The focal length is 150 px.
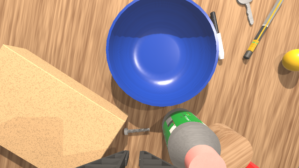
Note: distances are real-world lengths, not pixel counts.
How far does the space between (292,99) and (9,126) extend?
37.9 centimetres

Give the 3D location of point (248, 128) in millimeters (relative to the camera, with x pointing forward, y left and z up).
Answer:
(227, -146, -65)

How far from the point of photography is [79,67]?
21.8 centimetres

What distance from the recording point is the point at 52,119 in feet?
0.612

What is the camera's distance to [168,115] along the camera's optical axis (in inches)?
8.41

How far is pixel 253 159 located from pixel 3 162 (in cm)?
36.9

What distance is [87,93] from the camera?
0.656 ft

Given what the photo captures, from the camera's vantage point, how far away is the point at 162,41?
21.3 centimetres

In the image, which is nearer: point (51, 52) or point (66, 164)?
point (66, 164)

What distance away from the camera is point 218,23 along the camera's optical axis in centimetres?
21.6

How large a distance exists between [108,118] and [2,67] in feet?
0.453

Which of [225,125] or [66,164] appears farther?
[225,125]

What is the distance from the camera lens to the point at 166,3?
0.188m

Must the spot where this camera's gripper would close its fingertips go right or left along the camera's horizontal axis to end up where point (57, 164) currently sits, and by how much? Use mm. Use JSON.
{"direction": "left", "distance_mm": 99}

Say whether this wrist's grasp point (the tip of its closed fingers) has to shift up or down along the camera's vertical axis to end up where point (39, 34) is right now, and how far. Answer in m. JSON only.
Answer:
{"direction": "up", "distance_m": 0.133}

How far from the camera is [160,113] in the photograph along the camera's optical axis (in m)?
0.224

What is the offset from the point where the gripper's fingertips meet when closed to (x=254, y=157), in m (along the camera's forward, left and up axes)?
(0.089, -0.170, -0.045)

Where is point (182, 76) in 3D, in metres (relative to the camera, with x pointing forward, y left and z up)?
(0.212, -0.045, 0.011)

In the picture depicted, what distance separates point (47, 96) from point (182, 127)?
15.9 cm

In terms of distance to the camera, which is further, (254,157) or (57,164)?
(254,157)

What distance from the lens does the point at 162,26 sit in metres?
0.211

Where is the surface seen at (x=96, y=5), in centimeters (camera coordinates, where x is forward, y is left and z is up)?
(21.3, 7.3, 10.8)

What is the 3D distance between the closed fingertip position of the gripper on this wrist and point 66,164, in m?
0.107

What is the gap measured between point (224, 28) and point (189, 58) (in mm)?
66
